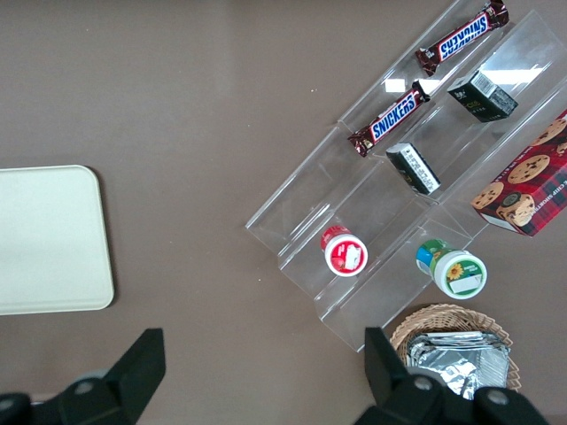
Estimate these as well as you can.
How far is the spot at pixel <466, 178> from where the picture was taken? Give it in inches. 19.3
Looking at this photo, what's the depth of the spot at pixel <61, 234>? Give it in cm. 62.2
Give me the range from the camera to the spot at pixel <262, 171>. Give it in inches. 23.6
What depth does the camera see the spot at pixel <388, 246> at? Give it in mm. 603
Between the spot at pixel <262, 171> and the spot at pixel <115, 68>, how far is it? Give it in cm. 29.0
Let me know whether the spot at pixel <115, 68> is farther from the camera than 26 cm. yep
